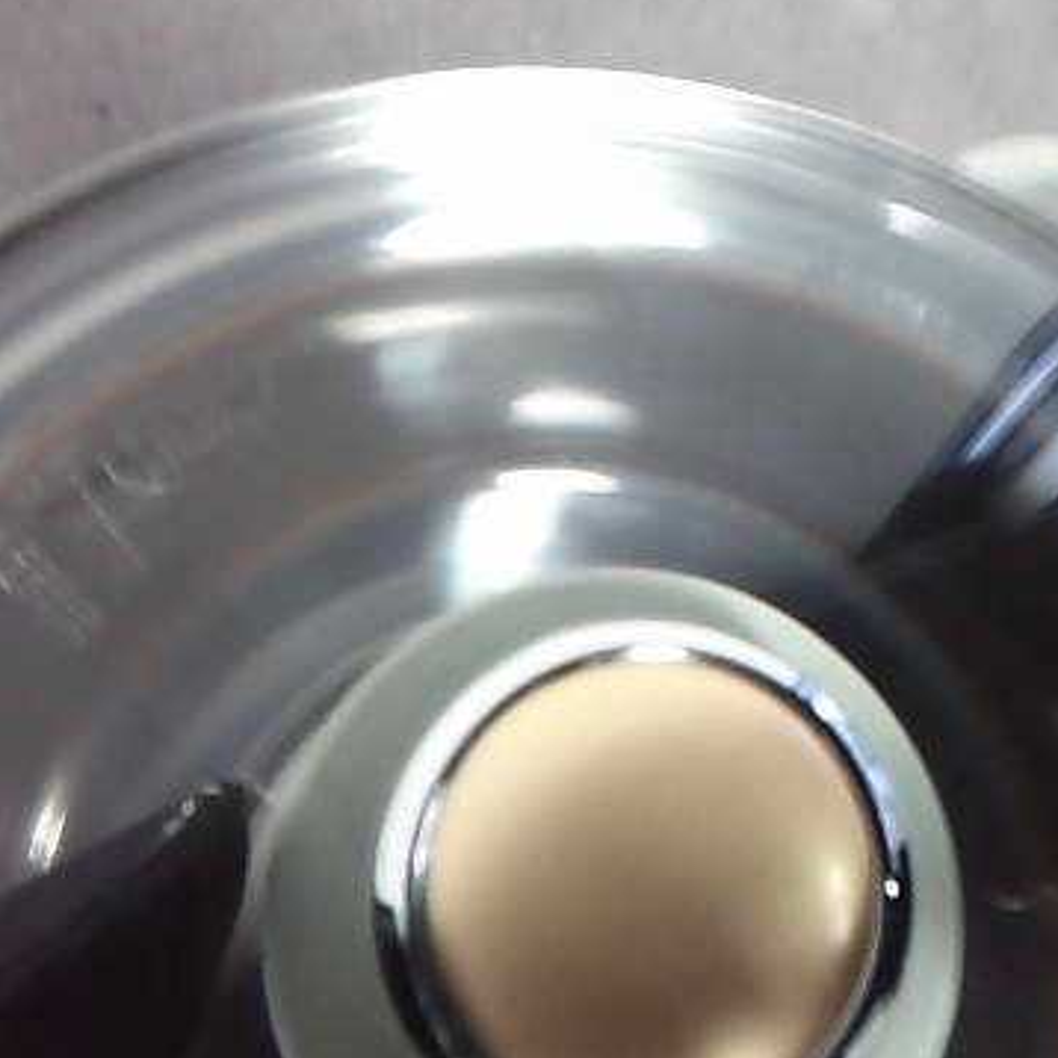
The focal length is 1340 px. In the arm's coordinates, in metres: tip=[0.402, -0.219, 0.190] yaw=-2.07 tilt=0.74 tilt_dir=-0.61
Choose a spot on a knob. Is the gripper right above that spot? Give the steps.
Knob: at (645, 870)
Where the gripper would land: (680, 819)
Gap right in the image ~ -0.005 m
Gap up in the image ~ -0.007 m
Image right, in the arm's axes = (cos(yaw), sin(yaw)) = (cos(-2.07), sin(-2.07)) = (-0.479, -0.878)
Image up, in the arm's axes = (-sin(yaw), cos(yaw)) = (0.878, -0.479)
Move = gap right * image right + gap up * image up = -0.005 * (-0.479, -0.878) + (-0.007) * (0.878, -0.479) = (-0.004, 0.008) m
Target = tip + move = (0.402, -0.219) + (-0.004, 0.008) = (0.398, -0.211) m
Length of the move = sqrt((-0.004)**2 + 0.008**2) = 0.009 m
Lined up (within 0.02 m)? 0.009 < 0.02, so yes
